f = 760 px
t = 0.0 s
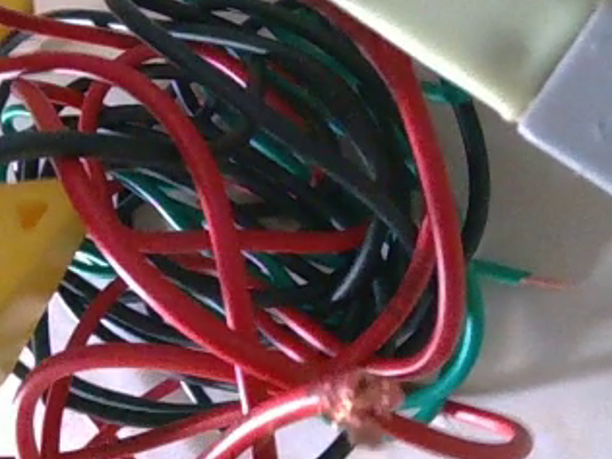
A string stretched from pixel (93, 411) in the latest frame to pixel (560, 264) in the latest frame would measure 9.5 centimetres.
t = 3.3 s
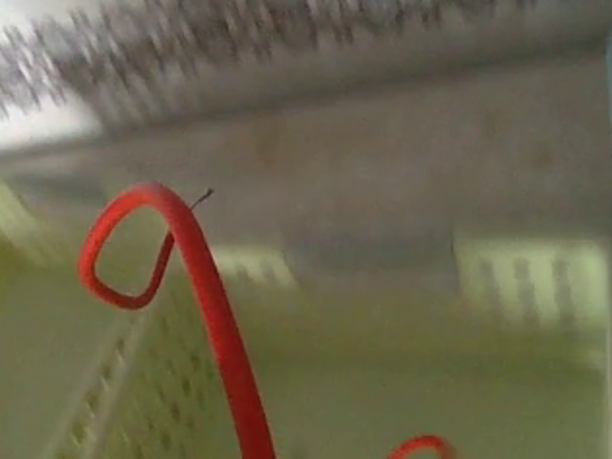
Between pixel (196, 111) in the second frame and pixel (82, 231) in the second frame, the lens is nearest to pixel (82, 231) in the second frame.
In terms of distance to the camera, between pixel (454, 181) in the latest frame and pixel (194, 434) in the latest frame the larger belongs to pixel (454, 181) in the latest frame.
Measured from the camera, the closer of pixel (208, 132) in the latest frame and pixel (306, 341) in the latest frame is pixel (306, 341) in the latest frame.
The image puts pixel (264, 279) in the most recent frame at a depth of 38.8 centimetres.
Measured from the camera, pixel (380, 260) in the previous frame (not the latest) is 13.0 centimetres away.
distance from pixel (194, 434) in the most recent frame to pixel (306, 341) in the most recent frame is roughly 7.7 centimetres
